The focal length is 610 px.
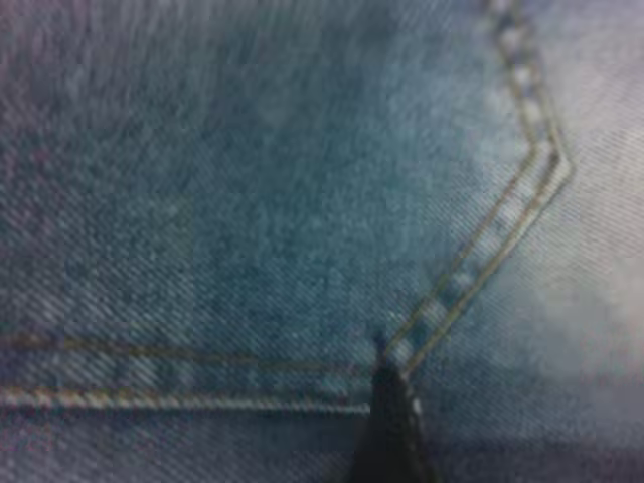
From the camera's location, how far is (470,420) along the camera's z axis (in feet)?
0.35
